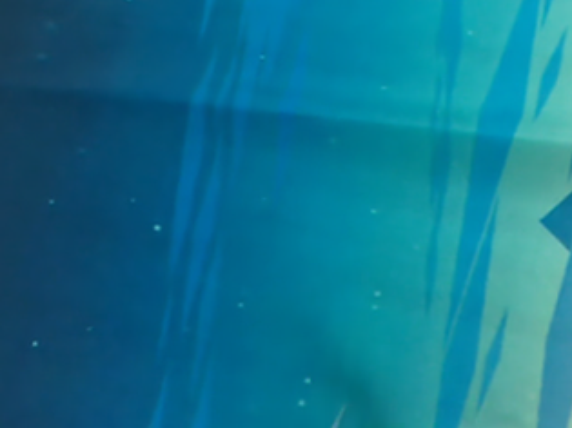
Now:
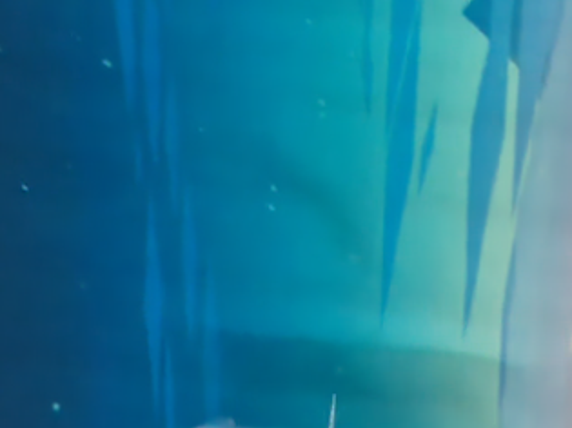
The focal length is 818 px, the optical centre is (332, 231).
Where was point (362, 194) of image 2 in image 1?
[409, 399]
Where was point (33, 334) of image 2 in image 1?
out of view
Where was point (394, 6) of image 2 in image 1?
[468, 206]
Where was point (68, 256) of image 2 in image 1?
[59, 424]
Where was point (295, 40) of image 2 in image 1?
[356, 226]
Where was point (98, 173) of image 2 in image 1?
[118, 335]
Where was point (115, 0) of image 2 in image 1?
[180, 169]
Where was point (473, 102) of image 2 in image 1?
[547, 313]
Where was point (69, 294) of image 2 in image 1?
out of view
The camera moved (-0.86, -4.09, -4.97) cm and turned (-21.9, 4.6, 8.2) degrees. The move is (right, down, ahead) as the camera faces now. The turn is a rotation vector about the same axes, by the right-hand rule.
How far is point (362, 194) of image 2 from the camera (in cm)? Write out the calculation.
Same point in image 1: (409, 399)
Lens distortion: small
Without the rotation = (409, 399) rotated by (21.9, -4.6, -8.2) degrees = (343, 75)
Parallax in y = 75 - 194 = -119 px
Pixels from centre = 75 - 231 = -156 px
Depth = (focal length * move down - pixels from centre * move ahead) / parallax = (818 * (-4.09) - (-156) * (-4.97)) / (-119) = (-3345.62 - 775.32) / (-119) = -4120.94 / (-119) = 34.6 cm
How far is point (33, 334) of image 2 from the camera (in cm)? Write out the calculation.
Same point in image 1: out of view, so can't triangulate
Depth by eye ≈ 34.8 cm
